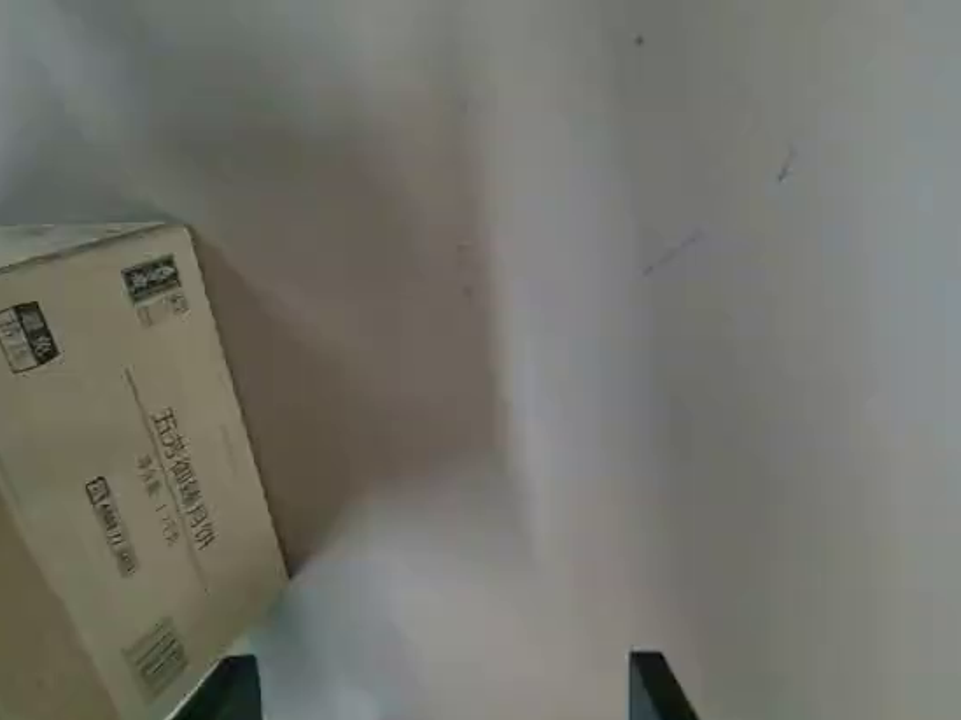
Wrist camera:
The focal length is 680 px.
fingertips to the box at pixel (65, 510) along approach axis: 10.8 inches
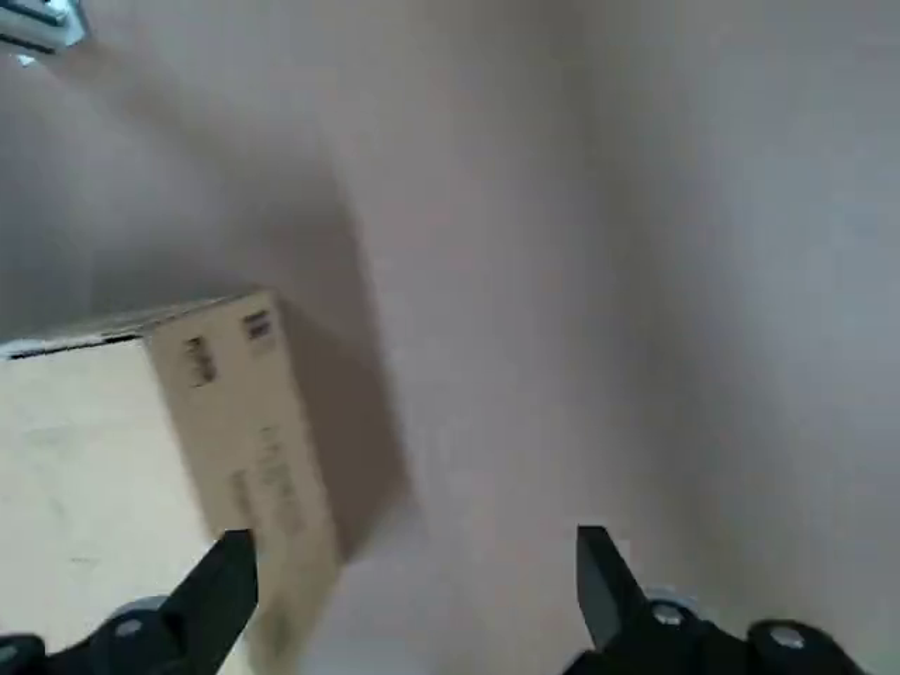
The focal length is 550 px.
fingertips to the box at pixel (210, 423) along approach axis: 11.0 inches
